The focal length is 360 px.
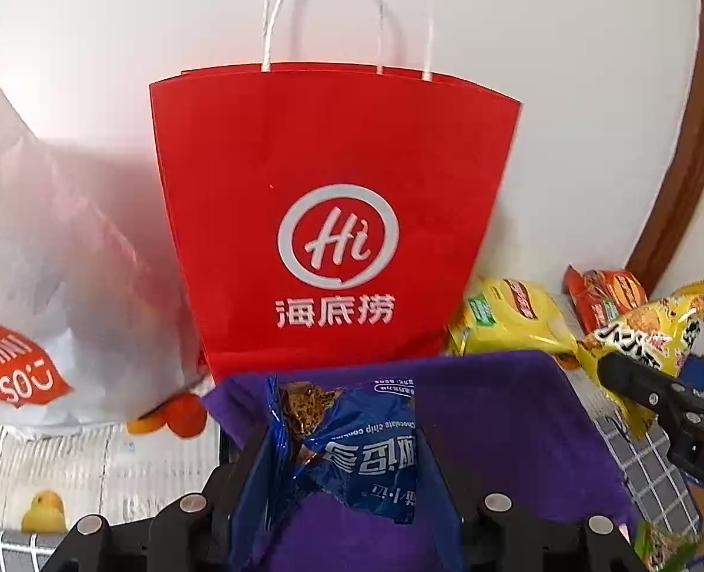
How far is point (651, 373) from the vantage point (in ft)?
0.399

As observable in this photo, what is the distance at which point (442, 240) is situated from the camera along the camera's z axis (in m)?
0.265

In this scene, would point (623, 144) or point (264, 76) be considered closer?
point (264, 76)

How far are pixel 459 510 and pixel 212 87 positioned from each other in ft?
0.697

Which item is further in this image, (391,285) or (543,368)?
(543,368)

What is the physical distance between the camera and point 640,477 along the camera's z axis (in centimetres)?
25.4

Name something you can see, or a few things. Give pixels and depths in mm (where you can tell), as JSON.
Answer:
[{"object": "purple cloth", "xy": [498, 434], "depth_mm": 298}, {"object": "red label", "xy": [16, 366]}, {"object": "crinkly blue cookie packet", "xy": [350, 451], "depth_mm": 103}]

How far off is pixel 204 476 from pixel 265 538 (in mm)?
80

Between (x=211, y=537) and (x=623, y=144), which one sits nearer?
(x=211, y=537)

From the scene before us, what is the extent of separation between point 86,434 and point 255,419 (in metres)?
0.176

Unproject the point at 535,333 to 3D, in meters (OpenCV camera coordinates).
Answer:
(0.213, 0.048, 0.378)

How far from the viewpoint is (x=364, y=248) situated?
259 mm

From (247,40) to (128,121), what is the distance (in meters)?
0.118

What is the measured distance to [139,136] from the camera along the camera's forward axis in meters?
0.253

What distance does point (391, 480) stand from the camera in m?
0.101

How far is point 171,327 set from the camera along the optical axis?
0.939 ft

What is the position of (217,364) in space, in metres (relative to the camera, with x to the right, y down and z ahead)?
(-0.118, 0.067, 0.295)

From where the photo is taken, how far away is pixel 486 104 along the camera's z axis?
0.199 m
